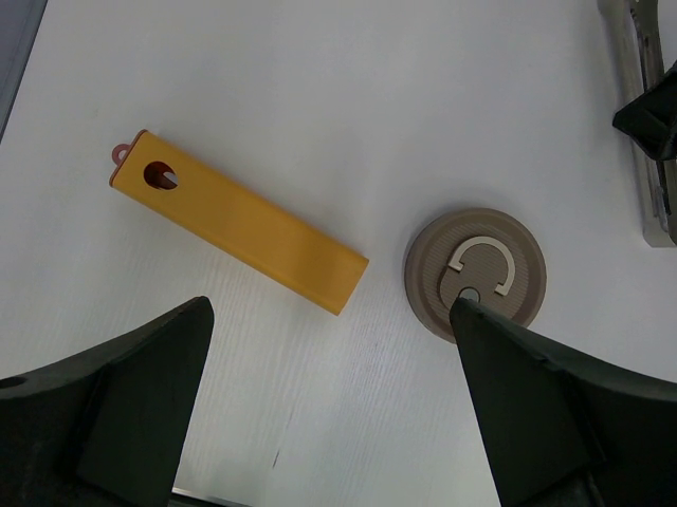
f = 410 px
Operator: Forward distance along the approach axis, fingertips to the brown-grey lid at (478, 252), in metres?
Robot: Around 0.139 metres
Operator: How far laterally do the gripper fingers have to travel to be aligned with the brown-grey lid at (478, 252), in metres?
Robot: 0.114 metres to the right
